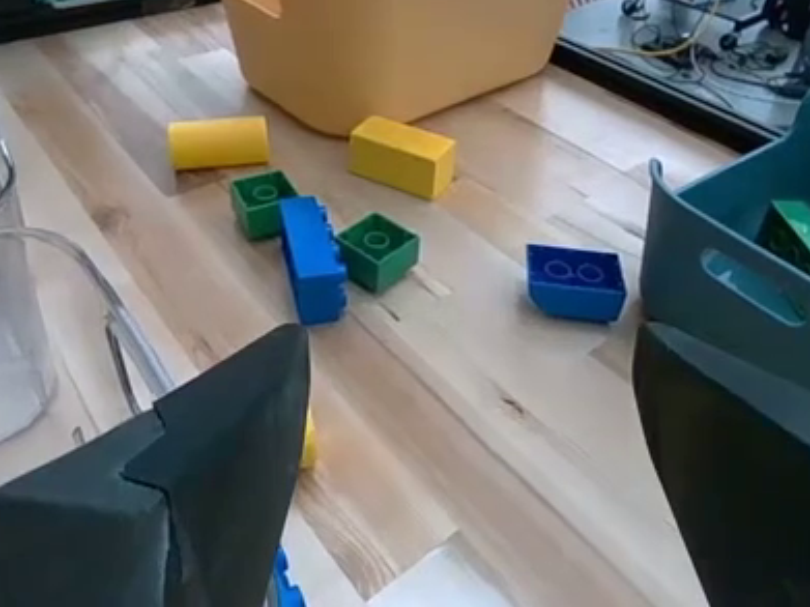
Prompt: If you tore the picture into two strips with a vertical tear separating the blue block at (574, 276) from the small green block at (382, 247), which strip would the blue block at (574, 276) be on, the right or left strip?
a) left b) right
Response: b

Prompt: If you traced a finger across the picture starting from its right side, would it hit the blue block at (574, 276) after the small green block at (382, 247)?
a) yes b) no
Response: b

Prompt: If you stood behind the camera looking the way it points, which hand would be on the side of the yellow cylinder at (206, 141): right or left?
a) left b) right
Response: a

